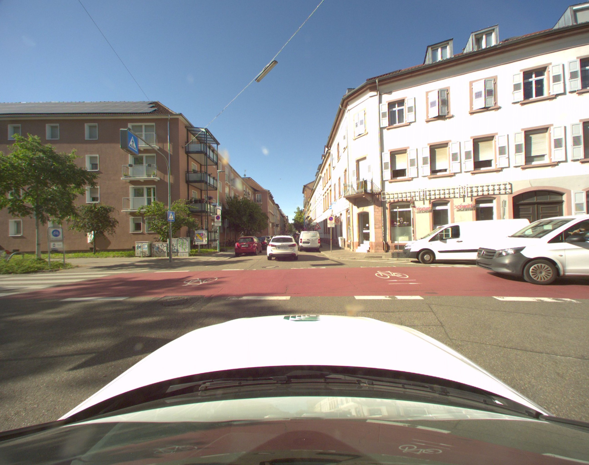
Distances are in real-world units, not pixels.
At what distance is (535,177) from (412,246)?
30.4 ft

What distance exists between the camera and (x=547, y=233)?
19.9 feet

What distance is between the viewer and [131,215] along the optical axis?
64.3ft

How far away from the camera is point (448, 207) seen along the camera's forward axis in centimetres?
1440

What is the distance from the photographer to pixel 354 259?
12.6 m

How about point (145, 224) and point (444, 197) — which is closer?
point (444, 197)

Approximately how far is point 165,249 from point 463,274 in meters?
17.4

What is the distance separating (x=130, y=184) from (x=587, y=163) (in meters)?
31.4

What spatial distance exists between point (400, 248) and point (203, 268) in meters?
12.6

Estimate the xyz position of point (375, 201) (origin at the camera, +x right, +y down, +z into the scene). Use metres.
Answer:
(5.53, -2.06, 15.78)

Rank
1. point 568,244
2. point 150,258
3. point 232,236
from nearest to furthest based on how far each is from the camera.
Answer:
point 568,244, point 150,258, point 232,236

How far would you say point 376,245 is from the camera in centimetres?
1577

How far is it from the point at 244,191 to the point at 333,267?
132ft

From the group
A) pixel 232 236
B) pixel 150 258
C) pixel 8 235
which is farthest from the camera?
pixel 232 236

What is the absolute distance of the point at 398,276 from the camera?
7129 millimetres

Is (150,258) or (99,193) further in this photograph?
(99,193)

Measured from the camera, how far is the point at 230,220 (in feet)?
91.7

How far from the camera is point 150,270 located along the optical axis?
1008 cm

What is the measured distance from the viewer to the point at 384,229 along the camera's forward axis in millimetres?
15693

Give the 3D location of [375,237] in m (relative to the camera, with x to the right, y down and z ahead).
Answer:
(5.50, 0.46, 15.88)

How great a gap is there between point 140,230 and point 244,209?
12.7 metres

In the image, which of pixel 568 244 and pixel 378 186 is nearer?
pixel 568 244

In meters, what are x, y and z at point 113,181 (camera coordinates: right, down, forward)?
(-16.47, -4.38, 19.60)
